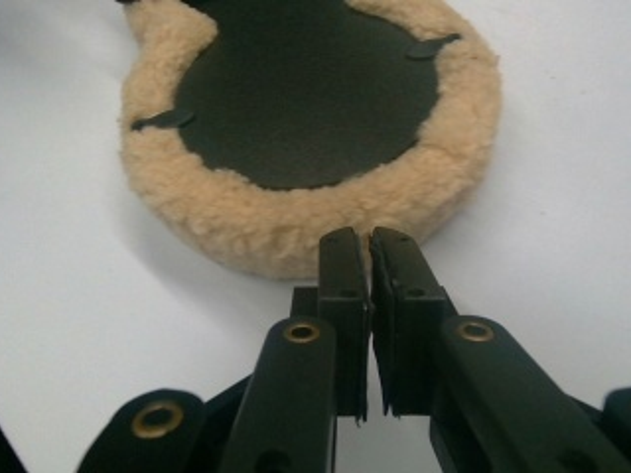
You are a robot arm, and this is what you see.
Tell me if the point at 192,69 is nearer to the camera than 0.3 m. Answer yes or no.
yes
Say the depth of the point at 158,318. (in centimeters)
around 13.6 cm
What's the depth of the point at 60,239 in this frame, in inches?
around 6.0 in
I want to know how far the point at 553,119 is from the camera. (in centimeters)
around 16.3 cm
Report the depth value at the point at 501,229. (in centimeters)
around 14.1 cm
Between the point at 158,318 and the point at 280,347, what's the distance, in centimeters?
around 8.4 cm
